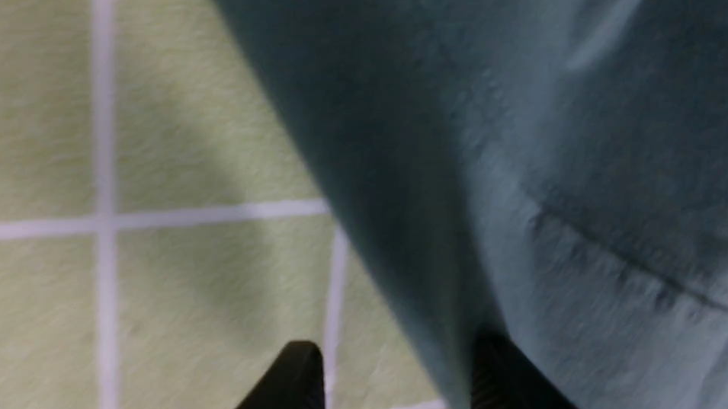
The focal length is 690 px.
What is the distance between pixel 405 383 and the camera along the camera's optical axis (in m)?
0.14

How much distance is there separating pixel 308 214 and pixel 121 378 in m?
0.04

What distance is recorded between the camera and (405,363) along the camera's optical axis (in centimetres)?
13.9

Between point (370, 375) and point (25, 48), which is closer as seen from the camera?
point (25, 48)

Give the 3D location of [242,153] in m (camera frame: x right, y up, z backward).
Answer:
(-0.020, 0.008, -0.113)

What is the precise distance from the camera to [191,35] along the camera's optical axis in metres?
0.10

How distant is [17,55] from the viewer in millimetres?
97

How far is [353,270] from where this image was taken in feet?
0.42

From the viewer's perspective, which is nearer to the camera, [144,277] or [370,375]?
[144,277]

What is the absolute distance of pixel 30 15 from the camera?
9.6 centimetres

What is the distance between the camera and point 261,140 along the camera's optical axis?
0.11 metres

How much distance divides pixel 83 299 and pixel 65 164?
23mm

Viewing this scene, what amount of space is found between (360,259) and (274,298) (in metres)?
0.02

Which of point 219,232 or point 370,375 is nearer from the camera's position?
point 219,232

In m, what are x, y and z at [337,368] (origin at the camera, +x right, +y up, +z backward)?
(-0.005, -0.032, -0.134)

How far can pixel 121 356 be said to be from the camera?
11.8 centimetres

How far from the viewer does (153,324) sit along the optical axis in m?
0.12

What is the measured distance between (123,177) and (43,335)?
0.095 feet

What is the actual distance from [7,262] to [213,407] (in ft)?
0.14

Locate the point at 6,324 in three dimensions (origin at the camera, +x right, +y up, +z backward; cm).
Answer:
(-5.6, -1.9, -10.9)

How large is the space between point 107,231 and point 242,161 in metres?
0.02
